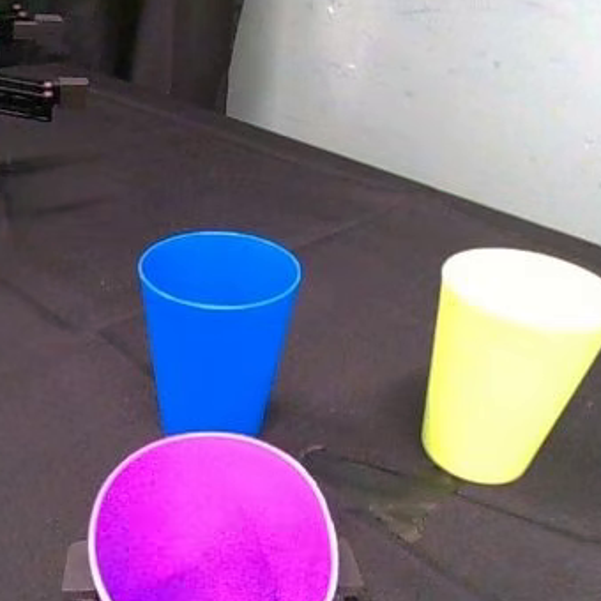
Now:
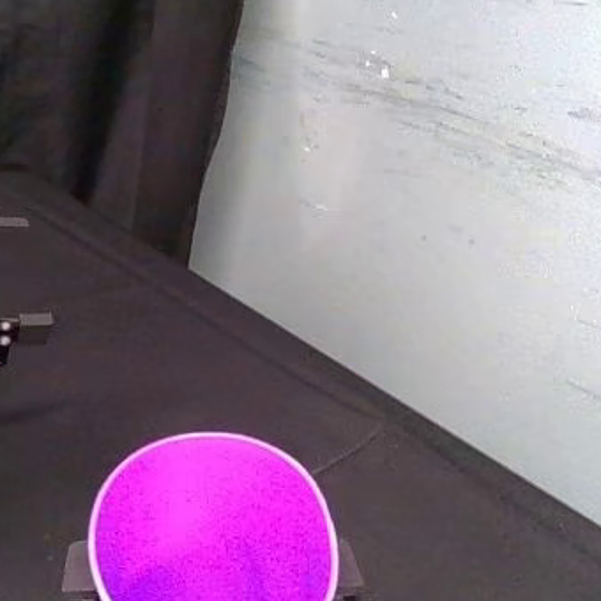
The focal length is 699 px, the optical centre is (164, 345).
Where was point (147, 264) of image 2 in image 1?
[181, 112]
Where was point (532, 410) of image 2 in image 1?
[570, 222]
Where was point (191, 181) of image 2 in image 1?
[221, 51]
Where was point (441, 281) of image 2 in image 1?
[470, 112]
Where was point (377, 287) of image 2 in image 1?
[409, 133]
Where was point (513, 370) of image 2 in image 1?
[547, 185]
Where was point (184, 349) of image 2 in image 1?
[218, 161]
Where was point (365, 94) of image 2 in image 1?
out of view
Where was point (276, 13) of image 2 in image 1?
out of view
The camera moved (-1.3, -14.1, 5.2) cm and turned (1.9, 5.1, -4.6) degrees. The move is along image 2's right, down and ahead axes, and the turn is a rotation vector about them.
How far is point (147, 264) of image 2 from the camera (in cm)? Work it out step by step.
Match in image 1: (181, 112)
Lens distortion: small
With the camera's turn undone = (181, 112) rotated by (-1.9, -5.1, 4.6) degrees = (136, 137)
Shift in y = 137 − 264 = -127 px
Pixels from centre = 137 − 345 = -208 px
Depth = (focal length × move down − pixels from centre × move ahead) ÷ shift = (699 × (-14.1) − (-208) × 5.2) ÷ (-127) = (-9855.9 − (-1081.6)) ÷ (-127) = -8774.3 ÷ (-127) = 69.1 cm
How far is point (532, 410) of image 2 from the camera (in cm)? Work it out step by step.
Match in image 1: (570, 222)
Lens distortion: small
With the camera's turn undone = (570, 222) rotated by (-1.9, -5.1, 4.6) degrees = (496, 280)
Shift in y = 280 − 410 = -130 px
Pixels from centre = 280 − 345 = -65 px
Depth = (focal length × move down − pixels from centre × move ahead) ÷ shift = (699 × (-14.1) − (-65) × 5.2) ÷ (-130) = (-9855.9 − (-338)) ÷ (-130) = -9517.9 ÷ (-130) = 73.2 cm
